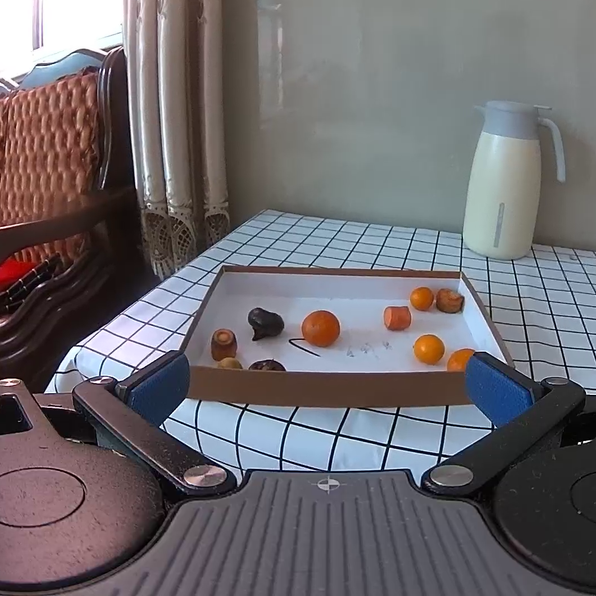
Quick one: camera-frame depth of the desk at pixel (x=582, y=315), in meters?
0.527

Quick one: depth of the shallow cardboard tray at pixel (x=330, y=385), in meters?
0.373

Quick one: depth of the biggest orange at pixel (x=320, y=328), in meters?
0.463

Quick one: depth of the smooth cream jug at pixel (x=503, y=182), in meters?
0.652

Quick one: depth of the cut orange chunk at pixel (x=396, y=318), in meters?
0.499

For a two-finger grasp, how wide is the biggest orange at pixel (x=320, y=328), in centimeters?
4.4

